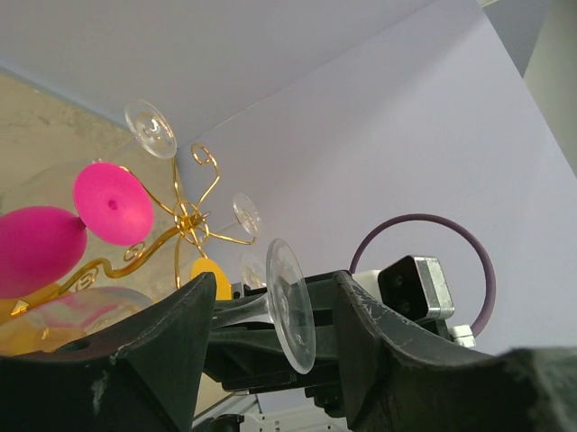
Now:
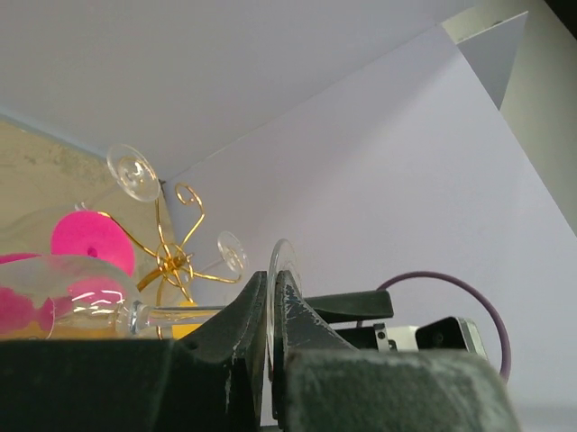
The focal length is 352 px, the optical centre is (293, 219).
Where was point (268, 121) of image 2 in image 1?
[281, 86]
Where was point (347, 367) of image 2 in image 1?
on the gripper
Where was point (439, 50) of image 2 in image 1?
[463, 12]
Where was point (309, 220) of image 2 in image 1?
[321, 189]
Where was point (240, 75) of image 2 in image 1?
[254, 36]
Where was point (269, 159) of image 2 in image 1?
[281, 126]
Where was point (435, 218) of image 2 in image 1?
[449, 188]
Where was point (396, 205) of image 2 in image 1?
[410, 175]
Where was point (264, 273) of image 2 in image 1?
on the gripper
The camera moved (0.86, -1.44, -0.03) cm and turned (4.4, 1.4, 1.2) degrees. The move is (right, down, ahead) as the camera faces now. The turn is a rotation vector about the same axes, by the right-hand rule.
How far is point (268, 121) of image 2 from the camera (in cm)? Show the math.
Same point in image 1: (281, 86)
Lens distortion: small
Without the rotation = (281, 86) rotated by (-4.4, -1.4, -1.2) degrees = (270, 116)
Parallax in y = 116 - 121 = -5 px, too small to triangulate
Depth by eye ≈ 103.6 cm
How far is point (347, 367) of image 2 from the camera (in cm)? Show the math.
Same point in image 1: it moves with the camera, so can't triangulate
Depth by eye ≈ 3.1 cm
